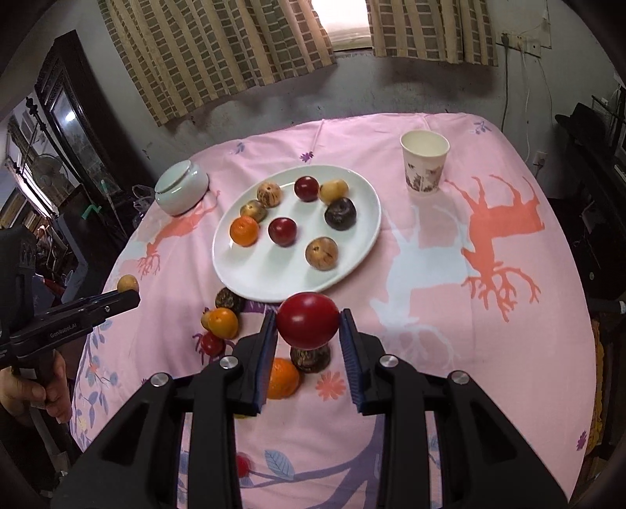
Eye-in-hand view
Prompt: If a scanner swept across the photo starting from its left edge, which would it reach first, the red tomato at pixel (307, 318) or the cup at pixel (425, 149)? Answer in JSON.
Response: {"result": "the red tomato"}

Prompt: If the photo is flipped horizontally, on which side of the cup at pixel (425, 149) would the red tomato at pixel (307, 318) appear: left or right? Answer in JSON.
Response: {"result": "right"}

